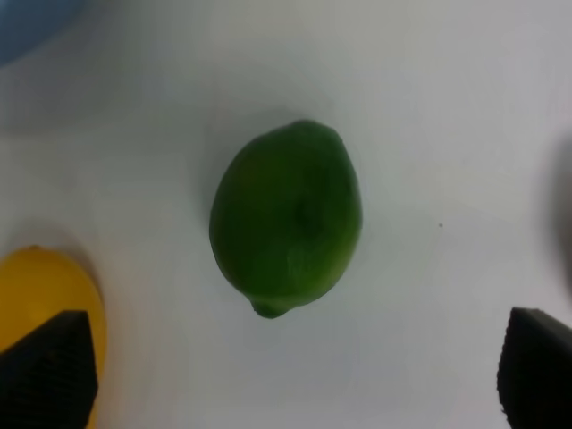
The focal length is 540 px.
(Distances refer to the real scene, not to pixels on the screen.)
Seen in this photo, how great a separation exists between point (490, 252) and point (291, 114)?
114 millimetres

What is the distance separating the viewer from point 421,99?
25.1 cm

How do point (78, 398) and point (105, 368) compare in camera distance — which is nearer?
point (78, 398)

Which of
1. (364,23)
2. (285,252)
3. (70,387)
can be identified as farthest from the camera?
(364,23)

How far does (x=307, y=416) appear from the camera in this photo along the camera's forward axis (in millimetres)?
275

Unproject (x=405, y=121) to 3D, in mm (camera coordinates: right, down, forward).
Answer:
(57, -45, 253)

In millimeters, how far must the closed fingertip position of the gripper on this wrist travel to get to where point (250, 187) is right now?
99

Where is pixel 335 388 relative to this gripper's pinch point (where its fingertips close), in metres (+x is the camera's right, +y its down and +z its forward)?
(0.021, 0.055, 0.151)

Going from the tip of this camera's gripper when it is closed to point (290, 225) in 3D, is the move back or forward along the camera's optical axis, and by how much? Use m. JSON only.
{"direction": "forward", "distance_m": 0.084}

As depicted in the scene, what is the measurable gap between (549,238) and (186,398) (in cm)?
19.5

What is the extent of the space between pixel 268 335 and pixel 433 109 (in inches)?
5.36

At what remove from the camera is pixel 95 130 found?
10.96 inches

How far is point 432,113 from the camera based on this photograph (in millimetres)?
251

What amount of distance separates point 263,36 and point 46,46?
0.113 m

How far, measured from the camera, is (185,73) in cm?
26.8

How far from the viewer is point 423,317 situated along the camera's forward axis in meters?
0.260

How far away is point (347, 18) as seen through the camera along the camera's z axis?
0.830 ft

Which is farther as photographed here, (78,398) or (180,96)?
(180,96)

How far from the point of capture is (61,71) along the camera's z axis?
27.8 cm

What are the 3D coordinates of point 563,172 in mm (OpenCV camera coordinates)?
(125, -20, 244)

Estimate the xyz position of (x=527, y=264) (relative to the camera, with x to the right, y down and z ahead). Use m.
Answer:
(0.112, 0.021, 0.250)

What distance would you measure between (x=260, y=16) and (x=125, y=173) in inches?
4.07

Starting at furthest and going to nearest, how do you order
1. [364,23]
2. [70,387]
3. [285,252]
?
1. [364,23]
2. [285,252]
3. [70,387]

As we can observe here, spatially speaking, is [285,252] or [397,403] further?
[397,403]

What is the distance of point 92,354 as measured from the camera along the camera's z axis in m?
0.120

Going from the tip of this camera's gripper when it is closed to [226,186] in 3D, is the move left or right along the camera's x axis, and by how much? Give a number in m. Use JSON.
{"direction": "left", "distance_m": 0.028}

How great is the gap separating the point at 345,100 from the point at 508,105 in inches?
2.87
